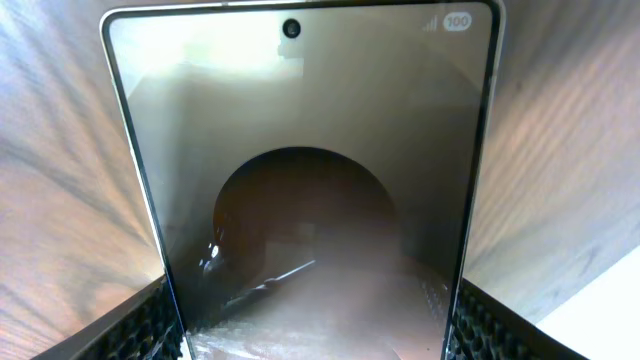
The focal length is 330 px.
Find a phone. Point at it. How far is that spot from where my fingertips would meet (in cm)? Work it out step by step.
Where the fingertips would meet: at (318, 295), depth ~ 9.5 cm
Phone: at (305, 104), depth ~ 7.1 cm
Forward = object depth - fingertip depth = 7.1 - 9.5 = -2.4 cm
Right of the fingertips ~ -0.3 cm
Down from the fingertips ~ -5.0 cm
Straight-line distance = sqrt(forward**2 + right**2 + down**2) = sqrt((-2.4)**2 + (-0.3)**2 + (-5.0)**2) = 5.6 cm
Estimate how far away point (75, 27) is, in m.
0.093
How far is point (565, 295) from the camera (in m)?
0.556
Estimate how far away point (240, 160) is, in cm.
7.5
